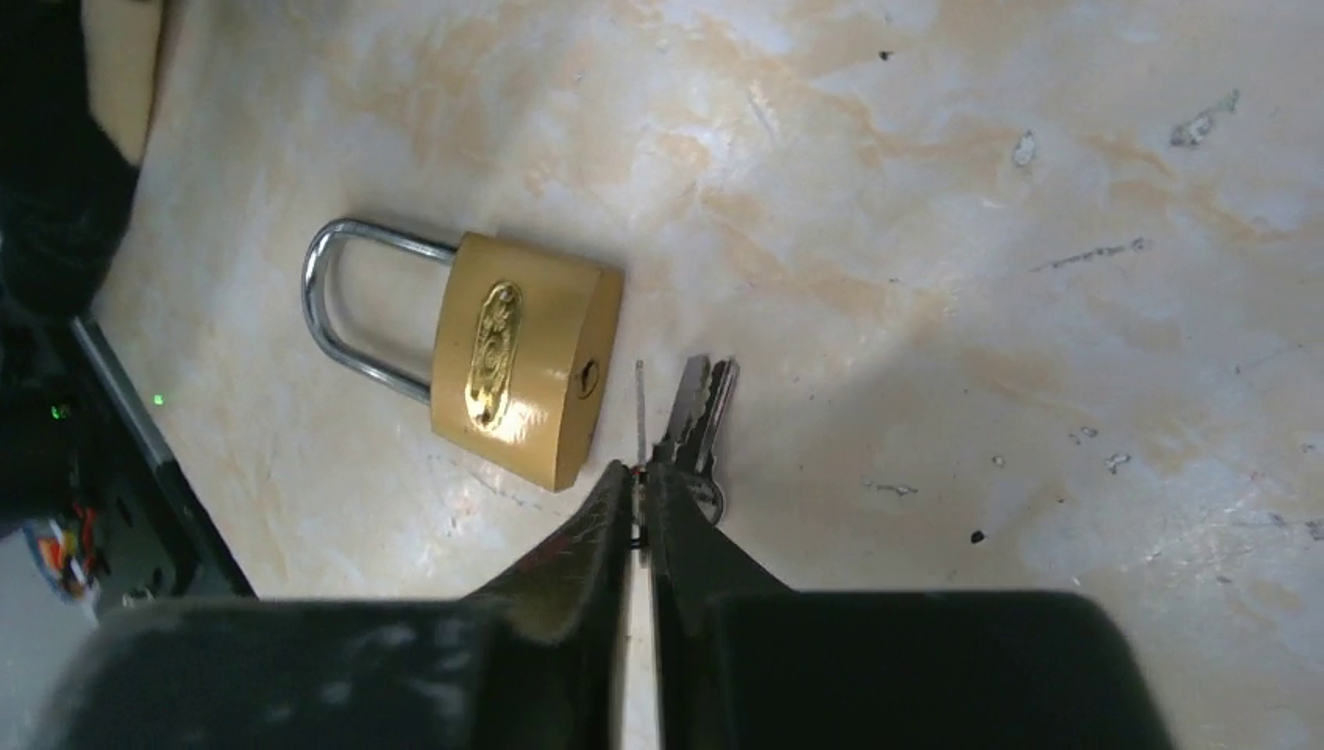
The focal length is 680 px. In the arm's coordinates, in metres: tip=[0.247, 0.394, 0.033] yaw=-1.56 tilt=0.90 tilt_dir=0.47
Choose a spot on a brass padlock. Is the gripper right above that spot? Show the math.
Brass padlock: at (531, 303)
Spot straight below the gripper: (681, 458)
Gap right in the picture ≈ -0.032 m
Gap up in the picture ≈ 0.037 m
Picture right, in the arm's axes = (cos(yaw), sin(yaw)) = (cos(-1.56), sin(-1.56)) = (0.011, -1.000)
Picture up, in the arm's axes = (-sin(yaw), cos(yaw)) = (1.000, 0.011)
Move = gap right × picture right + gap up × picture up = -0.032 × (0.011, -1.000) + 0.037 × (1.000, 0.011) = (0.037, 0.032) m
New position = tip + move = (0.247, 0.394) + (0.037, 0.032) = (0.284, 0.426) m
Length of the move = √(0.037² + 0.032²) = 0.049 m
Lined up (within 0.02 m)? 0.049 ≥ 0.02, so no
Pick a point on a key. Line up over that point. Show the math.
Key: at (704, 389)
Spot straight below the gripper: (681, 458)
Gap right in the picture ≈ 0.007 m
Gap up in the picture ≈ 0.018 m
Picture right, in the arm's axes = (cos(yaw), sin(yaw)) = (cos(-1.56), sin(-1.56)) = (0.011, -1.000)
Picture up, in the arm's axes = (-sin(yaw), cos(yaw)) = (1.000, 0.011)
Move = gap right × picture right + gap up × picture up = 0.007 × (0.011, -1.000) + 0.018 × (1.000, 0.011) = (0.018, -0.007) m
New position = tip + move = (0.247, 0.394) + (0.018, -0.007) = (0.265, 0.387) m
Length of the move = √(0.018² + (-0.007)²) = 0.019 m
Lined up to begin with (within 0.02 m)? 0.019 < 0.02, so yes
